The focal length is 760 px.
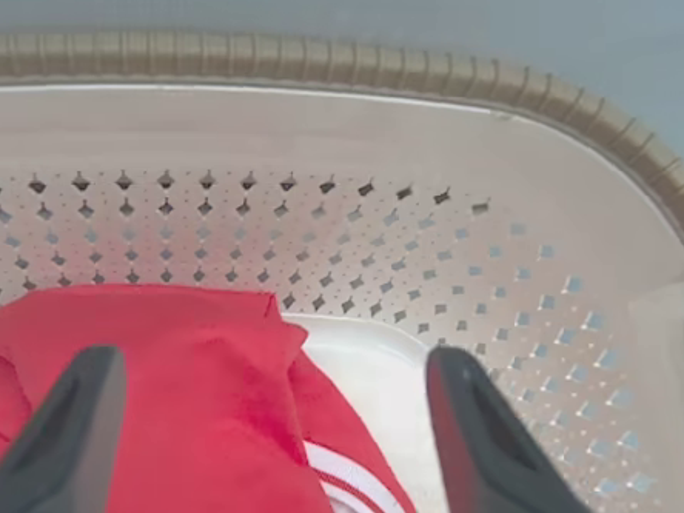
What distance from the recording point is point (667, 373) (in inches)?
7.17

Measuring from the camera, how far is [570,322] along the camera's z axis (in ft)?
0.686

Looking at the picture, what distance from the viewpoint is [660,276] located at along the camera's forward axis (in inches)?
7.30

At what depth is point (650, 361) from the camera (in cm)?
18.7

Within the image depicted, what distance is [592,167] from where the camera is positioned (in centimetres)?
19.3

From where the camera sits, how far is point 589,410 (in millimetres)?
202

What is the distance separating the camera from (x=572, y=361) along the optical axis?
20.8 cm

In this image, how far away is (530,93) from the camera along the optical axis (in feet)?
0.621

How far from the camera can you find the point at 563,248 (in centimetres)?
20.8
